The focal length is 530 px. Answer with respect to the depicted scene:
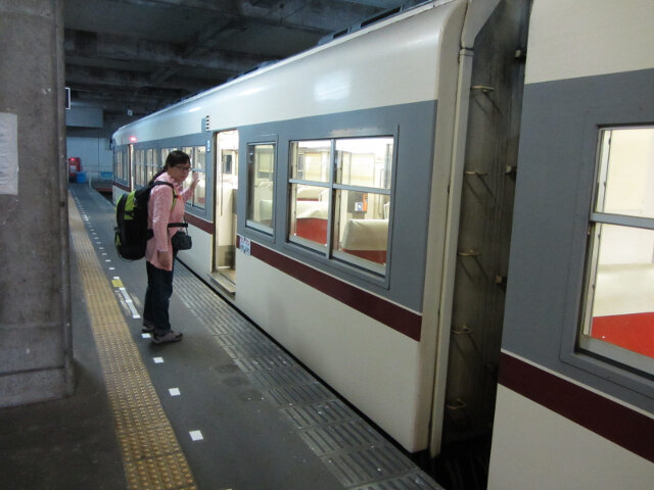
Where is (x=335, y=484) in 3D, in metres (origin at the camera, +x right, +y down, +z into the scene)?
(0.05, 1.33, 2.96)

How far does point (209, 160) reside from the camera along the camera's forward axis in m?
6.79

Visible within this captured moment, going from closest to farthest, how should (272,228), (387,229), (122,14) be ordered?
(387,229), (272,228), (122,14)

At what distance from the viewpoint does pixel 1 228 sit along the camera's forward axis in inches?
133

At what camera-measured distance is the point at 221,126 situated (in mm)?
6355

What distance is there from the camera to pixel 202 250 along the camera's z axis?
7.42m

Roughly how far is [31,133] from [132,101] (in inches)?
854

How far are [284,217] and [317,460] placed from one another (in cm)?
218

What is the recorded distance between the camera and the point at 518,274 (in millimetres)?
2516

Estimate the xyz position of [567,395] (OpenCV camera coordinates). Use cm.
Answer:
(103, 65, 229)

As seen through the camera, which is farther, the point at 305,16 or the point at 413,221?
the point at 305,16

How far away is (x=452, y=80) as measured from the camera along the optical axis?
2.93m

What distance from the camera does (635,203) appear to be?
244cm

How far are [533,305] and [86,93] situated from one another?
76.7ft

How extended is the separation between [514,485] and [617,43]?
2028 mm

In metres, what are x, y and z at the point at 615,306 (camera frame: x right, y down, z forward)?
(1.34, 0.29, 2.48)

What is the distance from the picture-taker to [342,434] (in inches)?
137

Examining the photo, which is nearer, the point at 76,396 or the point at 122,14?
the point at 76,396

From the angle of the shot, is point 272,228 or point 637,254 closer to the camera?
point 637,254

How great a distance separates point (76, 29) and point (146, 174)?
3.19 meters

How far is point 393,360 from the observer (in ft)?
10.9

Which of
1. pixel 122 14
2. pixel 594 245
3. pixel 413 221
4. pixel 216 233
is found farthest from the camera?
pixel 122 14

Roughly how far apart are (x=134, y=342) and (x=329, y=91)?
2895 mm
